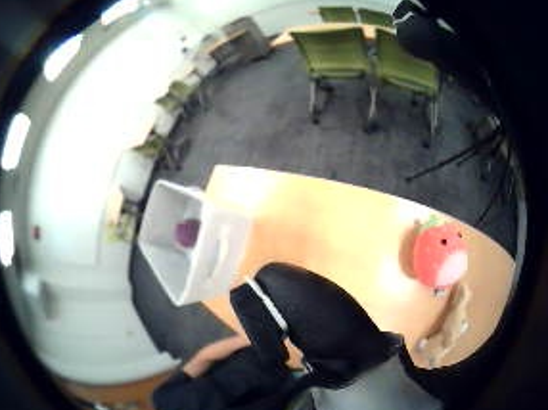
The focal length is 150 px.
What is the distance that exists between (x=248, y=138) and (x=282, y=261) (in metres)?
1.493

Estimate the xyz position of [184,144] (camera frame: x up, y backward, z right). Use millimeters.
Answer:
(1008, -2027, -1425)

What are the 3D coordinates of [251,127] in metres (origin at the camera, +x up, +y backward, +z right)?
(0.890, -1.558, -0.223)

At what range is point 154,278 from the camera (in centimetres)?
159.3

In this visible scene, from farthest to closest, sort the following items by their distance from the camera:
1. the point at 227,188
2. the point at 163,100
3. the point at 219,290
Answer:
1. the point at 163,100
2. the point at 227,188
3. the point at 219,290

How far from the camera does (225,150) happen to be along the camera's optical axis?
5.311ft

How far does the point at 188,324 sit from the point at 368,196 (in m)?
2.031

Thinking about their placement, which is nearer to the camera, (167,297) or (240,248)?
(240,248)

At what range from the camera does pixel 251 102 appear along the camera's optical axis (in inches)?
66.44

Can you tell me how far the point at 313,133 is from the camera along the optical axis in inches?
49.86

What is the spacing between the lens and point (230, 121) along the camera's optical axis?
1726 millimetres

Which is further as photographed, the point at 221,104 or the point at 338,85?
the point at 221,104

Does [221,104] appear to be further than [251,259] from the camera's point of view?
Yes

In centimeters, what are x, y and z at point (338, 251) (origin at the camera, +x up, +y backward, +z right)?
(-10.2, -31.3, 14.3)

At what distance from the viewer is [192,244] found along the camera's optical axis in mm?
379

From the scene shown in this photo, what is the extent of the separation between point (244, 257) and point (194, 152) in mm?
2027

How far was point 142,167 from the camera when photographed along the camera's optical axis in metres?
2.000

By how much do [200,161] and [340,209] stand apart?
1.885 meters

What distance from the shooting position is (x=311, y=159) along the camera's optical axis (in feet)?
3.986

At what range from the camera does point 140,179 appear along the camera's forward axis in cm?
201.1

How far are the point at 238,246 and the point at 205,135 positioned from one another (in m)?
2.068

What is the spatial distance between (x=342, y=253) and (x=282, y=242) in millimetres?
138

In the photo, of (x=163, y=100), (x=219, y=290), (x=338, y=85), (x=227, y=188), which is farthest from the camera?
(x=163, y=100)
